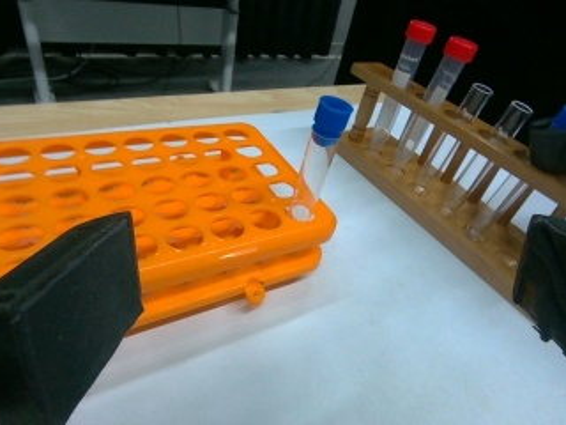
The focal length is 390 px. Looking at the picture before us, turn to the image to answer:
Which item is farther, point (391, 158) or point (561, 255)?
point (391, 158)

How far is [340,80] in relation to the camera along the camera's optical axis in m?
1.53

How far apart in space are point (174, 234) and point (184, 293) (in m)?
0.03

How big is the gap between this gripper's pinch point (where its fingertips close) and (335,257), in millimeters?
159

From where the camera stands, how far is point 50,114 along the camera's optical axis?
14.83 inches

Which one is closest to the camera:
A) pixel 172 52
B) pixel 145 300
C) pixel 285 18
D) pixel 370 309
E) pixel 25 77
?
pixel 145 300

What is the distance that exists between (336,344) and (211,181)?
118 mm

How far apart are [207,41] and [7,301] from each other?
1.86 metres

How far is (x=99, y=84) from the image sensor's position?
173.1 centimetres

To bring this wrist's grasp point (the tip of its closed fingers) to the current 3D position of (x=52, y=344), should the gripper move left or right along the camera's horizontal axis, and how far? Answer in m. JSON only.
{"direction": "left", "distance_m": 0.048}

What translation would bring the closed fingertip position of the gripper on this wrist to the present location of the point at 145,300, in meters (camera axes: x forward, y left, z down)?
(0.072, 0.078, 0.034)

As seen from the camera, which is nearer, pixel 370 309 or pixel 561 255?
pixel 561 255

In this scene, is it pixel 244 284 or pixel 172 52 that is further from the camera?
pixel 172 52

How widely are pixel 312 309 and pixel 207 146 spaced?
125 millimetres

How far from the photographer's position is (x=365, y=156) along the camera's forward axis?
0.36 meters

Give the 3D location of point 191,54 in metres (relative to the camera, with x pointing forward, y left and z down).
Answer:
(2.130, 0.503, -0.876)

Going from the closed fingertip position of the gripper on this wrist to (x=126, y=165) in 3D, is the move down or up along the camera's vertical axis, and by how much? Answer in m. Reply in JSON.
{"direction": "up", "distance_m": 0.035}

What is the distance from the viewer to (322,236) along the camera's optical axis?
0.718 ft

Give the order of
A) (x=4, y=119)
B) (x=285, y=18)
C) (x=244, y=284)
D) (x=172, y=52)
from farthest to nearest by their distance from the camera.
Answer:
(x=285, y=18)
(x=172, y=52)
(x=4, y=119)
(x=244, y=284)

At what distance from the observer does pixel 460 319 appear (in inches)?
9.64

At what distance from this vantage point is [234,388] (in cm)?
18.5

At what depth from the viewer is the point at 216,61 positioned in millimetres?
2201

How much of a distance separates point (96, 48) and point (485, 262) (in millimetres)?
2117

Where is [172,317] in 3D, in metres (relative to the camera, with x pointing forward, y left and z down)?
(0.209, 0.060, 0.057)

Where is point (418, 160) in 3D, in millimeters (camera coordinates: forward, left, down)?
(365, -130, -50)

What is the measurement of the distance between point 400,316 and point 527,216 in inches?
7.94

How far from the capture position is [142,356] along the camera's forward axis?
0.19m
